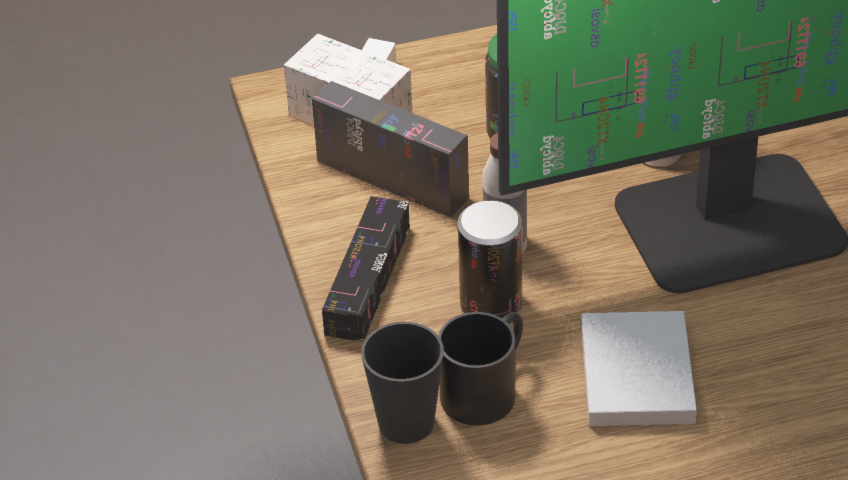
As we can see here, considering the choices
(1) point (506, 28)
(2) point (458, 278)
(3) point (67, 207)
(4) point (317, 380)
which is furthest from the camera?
(3) point (67, 207)

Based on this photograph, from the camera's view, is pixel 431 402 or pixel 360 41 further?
pixel 360 41

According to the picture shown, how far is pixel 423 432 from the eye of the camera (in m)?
2.124

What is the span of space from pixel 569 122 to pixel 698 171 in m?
0.282

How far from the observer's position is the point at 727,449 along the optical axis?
2.110 metres

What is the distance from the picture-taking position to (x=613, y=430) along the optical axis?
6.997 feet

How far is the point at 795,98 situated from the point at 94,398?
143.7 centimetres

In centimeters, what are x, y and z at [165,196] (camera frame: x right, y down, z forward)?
(-43.8, -7.4, 362.8)

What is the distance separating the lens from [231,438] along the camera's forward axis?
3225mm

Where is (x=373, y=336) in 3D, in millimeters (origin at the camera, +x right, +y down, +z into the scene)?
(-49, 94, 2097)

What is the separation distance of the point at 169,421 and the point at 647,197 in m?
1.137

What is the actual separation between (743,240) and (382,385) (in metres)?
0.479

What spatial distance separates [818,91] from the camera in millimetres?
2243

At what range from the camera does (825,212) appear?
7.676 feet

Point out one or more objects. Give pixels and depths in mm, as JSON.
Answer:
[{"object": "mug", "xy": [479, 366], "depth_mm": 2087}, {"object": "can", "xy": [490, 258], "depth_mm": 2175}]

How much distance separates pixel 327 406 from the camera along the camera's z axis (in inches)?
128.59

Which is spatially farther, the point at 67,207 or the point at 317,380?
the point at 67,207

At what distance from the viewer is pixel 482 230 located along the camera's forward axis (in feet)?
7.127
